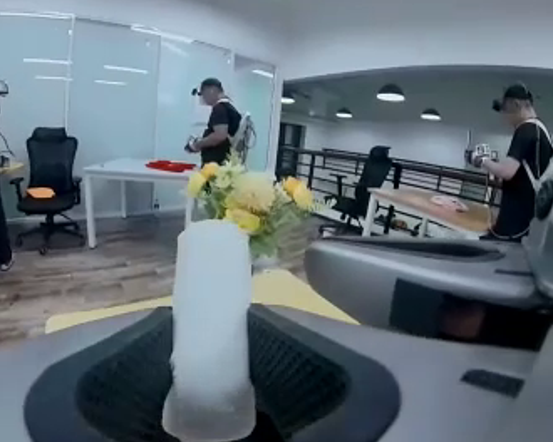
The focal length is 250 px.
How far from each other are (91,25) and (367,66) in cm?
346.6

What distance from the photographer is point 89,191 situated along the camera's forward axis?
1.778 m

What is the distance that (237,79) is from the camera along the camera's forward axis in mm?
3538

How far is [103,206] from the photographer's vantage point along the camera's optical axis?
2.626 meters

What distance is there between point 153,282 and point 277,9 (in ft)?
14.937

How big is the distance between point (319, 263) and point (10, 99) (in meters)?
3.250

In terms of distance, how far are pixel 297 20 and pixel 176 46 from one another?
7.324ft

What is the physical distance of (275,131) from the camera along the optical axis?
4395 mm

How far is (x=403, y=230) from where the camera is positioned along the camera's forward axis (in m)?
3.388

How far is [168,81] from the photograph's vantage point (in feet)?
8.905

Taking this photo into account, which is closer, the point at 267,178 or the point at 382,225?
the point at 267,178

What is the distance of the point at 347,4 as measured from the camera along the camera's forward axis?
289.5 cm

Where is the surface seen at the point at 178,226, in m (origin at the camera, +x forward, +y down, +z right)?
(2.858, 0.088, -1.149)

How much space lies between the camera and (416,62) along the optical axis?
2.548m

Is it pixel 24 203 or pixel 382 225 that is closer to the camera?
pixel 24 203

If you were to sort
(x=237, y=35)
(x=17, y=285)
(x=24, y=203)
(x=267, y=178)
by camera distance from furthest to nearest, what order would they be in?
(x=237, y=35), (x=24, y=203), (x=17, y=285), (x=267, y=178)

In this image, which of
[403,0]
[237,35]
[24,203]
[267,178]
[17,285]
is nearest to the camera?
[267,178]

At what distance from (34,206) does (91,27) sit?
2.146 meters

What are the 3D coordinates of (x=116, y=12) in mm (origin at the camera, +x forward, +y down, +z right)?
(1956, -2448, -1744)

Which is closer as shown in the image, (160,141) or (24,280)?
(24,280)

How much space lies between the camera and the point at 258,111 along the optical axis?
405.5cm

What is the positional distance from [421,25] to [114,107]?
3.733m

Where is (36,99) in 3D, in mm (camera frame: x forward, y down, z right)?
(1690, -1248, -2467)
